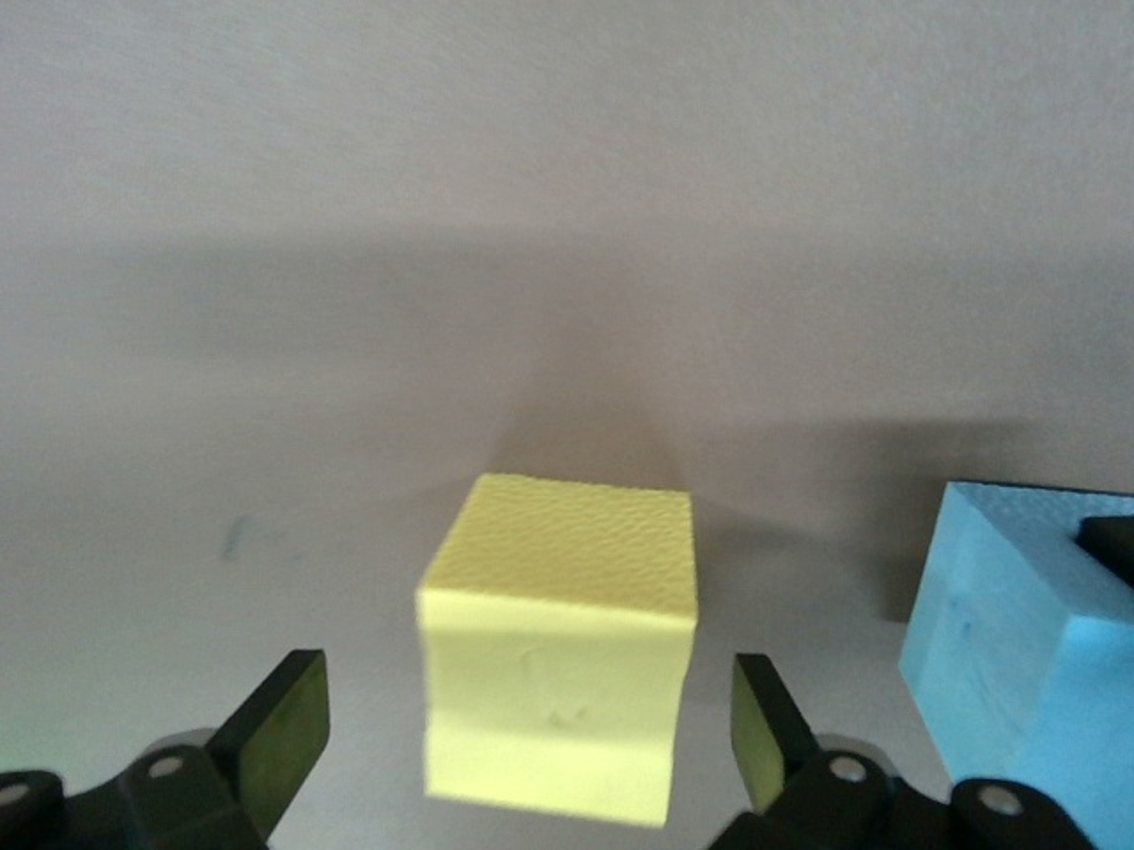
What would you say the width of the yellow block seen at (559, 645) is? 0.059 metres
From the blue block seen at (1028, 656), how far is the yellow block seen at (559, 645)? 0.093 metres
Distance of the yellow block seen at (559, 645) from the lens? 0.147 metres
How long is it, the yellow block seen at (559, 645)? 0.083 metres
